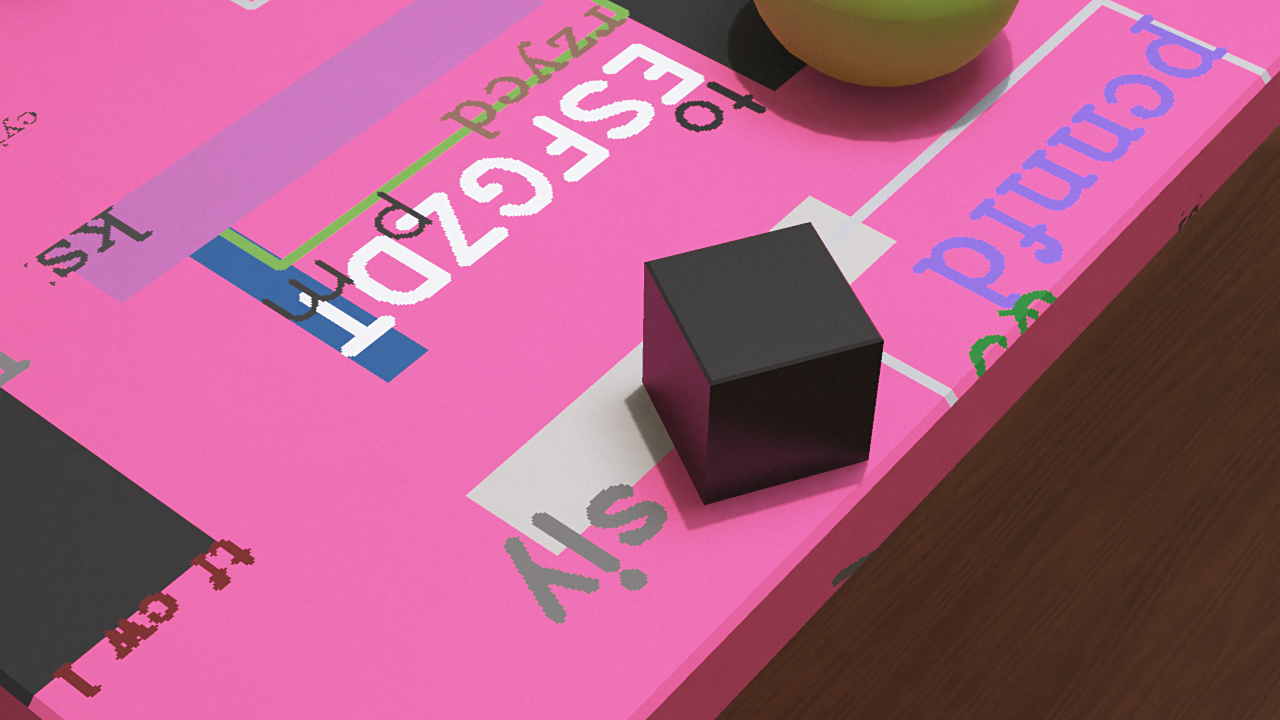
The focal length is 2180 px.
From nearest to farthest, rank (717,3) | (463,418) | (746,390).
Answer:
1. (746,390)
2. (463,418)
3. (717,3)

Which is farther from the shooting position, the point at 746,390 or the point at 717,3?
the point at 717,3

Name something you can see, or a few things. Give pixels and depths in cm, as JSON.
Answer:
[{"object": "cube", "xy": [759, 361], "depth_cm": 43.8}]

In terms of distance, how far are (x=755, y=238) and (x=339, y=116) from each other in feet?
0.45

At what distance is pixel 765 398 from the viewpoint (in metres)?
0.44

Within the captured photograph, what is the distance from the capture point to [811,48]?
1.754 ft

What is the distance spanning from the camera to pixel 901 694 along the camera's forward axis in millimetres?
1179

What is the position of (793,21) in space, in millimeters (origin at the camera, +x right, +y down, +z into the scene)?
(37, -82, 531)

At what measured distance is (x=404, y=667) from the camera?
0.43 metres

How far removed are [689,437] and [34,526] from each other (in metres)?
0.14

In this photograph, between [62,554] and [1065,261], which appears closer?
[62,554]

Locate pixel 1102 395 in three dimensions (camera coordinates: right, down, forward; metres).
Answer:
(0.283, 0.022, 1.335)

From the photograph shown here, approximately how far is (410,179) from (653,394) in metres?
0.10

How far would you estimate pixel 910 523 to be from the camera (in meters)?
1.26

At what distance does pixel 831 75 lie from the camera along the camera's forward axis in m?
0.55

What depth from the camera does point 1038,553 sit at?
49.15 inches

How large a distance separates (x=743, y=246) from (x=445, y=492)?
0.08m

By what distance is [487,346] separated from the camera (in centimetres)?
49.3
